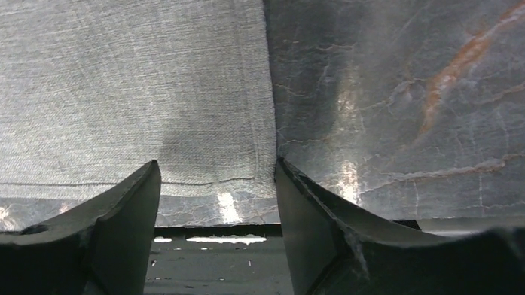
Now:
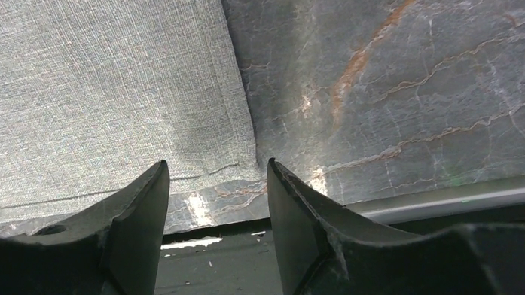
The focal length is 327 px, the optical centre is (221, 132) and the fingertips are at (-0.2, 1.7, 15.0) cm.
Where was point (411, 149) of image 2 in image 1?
[519, 164]
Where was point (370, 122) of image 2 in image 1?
[472, 127]
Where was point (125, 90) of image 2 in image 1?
[144, 81]
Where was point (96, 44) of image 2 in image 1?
[117, 28]
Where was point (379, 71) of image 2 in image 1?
[499, 64]
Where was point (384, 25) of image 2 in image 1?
[522, 3]
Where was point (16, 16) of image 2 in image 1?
out of view
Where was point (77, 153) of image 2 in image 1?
[85, 140]
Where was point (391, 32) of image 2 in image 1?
out of view
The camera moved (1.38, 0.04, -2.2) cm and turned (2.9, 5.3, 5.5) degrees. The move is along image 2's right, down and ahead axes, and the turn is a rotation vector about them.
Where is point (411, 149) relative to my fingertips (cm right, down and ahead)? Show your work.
Match in image 1: (519, 164)
Lens distortion: small
With the camera's turn undone = (519, 164) rotated by (-2.9, -5.3, -5.5) degrees = (471, 152)
Parallax in x = 471 - 411 = 60 px
Pixels from centre = 471 - 221 = 250 px
Depth = (focal length * move right - pixels from centre * move ahead) / parallax = (327 * 1.38 - 250 * (-2.2)) / 60 = (451.26 - (-550)) / 60 = 1001.26 / 60 = 16.7 cm
Right of the camera = (x - centre x) * depth / focal length = (411 - 221) * 16.7 / 327 = 9.7 cm
Down from the camera = (y - centre y) * depth / focal length = (149 - 132) * 16.7 / 327 = 0.9 cm
Offset = (right, down, depth) - fingertips = (9.7, 0.9, 16.7) - (-0.2, 1.7, 15.0) = (9.9, -0.8, 1.7) cm
Would the fingertips close on that exact spot? no
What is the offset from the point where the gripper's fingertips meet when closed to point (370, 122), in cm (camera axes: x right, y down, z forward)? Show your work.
Match in image 1: (472, 127)
Lens distortion: small
With the camera's turn undone = (472, 127) rotated by (-2.9, -5.3, -5.5) degrees = (426, 122)
Parallax in x = 426 - 370 = 56 px
Pixels from centre = 426 - 221 = 205 px
Depth = (focal length * move right - pixels from centre * move ahead) / parallax = (327 * 1.38 - 205 * (-2.2)) / 56 = (451.26 - (-451)) / 56 = 902.26 / 56 = 16.1 cm
Right of the camera = (x - centre x) * depth / focal length = (370 - 221) * 16.1 / 327 = 7.3 cm
Down from the camera = (y - centre y) * depth / focal length = (122 - 132) * 16.1 / 327 = -0.5 cm
Offset = (right, down, depth) - fingertips = (7.3, -0.5, 16.1) - (-0.2, 1.7, 15.0) = (7.5, -2.2, 1.1) cm
Would the fingertips close on that exact spot? no
